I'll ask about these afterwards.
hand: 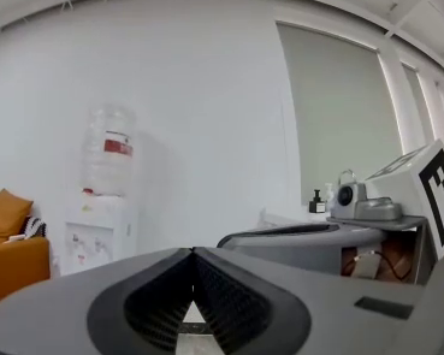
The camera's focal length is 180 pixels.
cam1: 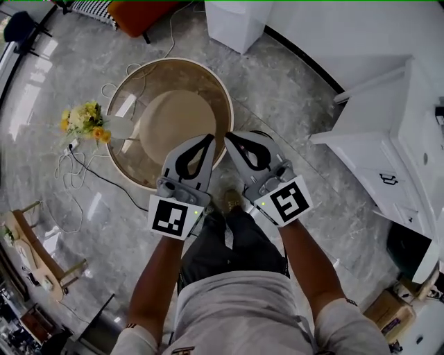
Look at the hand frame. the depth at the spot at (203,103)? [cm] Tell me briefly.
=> Roughly 111.7 cm.
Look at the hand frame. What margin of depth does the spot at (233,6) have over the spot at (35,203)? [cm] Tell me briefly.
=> Estimated 37.7 cm.
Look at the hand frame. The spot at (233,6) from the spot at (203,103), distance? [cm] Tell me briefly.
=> Around 112.6 cm, point to point.
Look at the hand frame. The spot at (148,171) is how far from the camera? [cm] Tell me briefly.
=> 103.0 cm.
